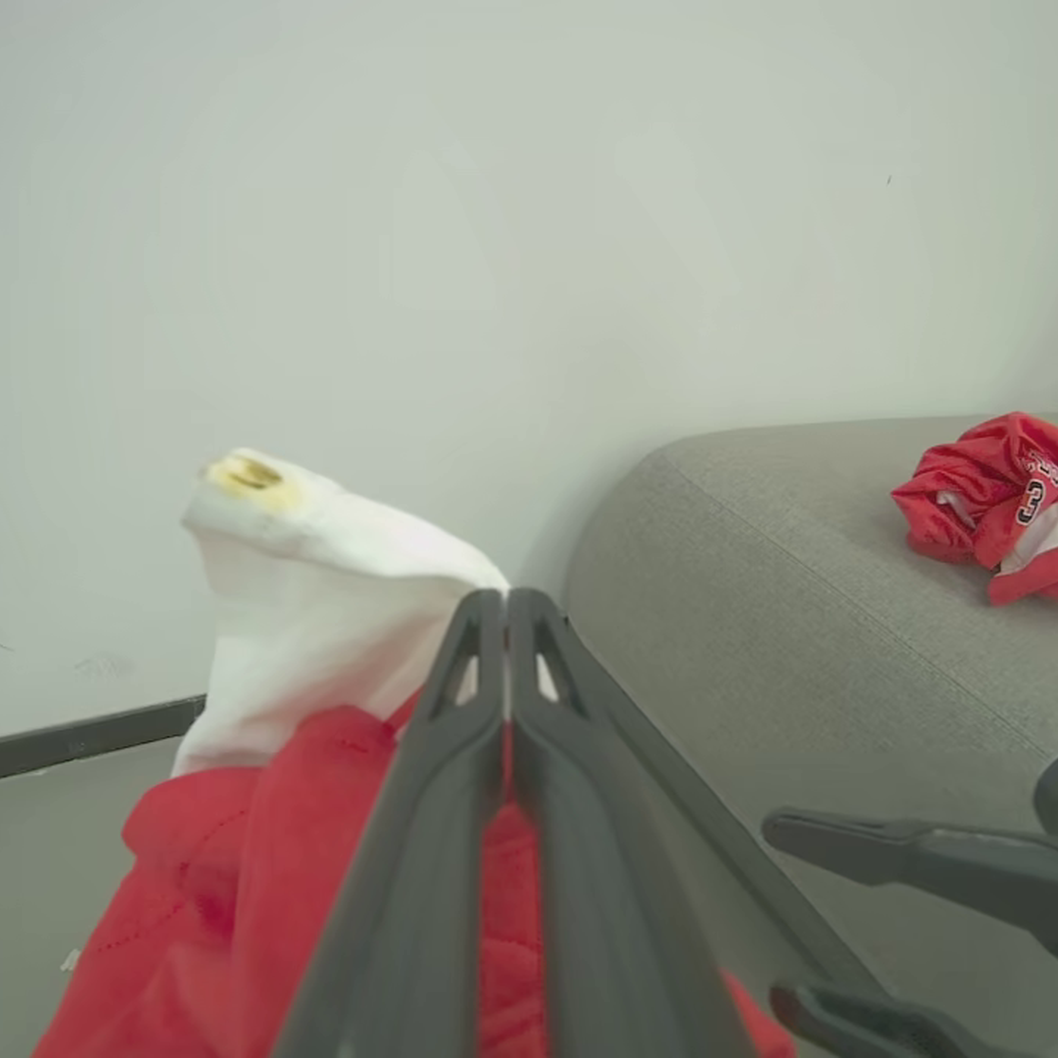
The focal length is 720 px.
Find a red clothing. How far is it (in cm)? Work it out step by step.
Pixel: (1007, 497)
Endpoints: (991, 420), (1021, 597)
Span in pixels = sqrt((1021 - 991)**2 + (597 - 420)**2) = 180 px
Real span ~ 12.6 cm
Distance from the camera = focal length * real span / span in pixels = 720 * 12.6 / 180 = 50.4 cm
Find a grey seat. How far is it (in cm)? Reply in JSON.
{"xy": [855, 692], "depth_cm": 50.5}
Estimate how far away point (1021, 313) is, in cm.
97.3
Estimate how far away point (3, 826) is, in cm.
56.3
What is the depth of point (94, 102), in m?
0.383
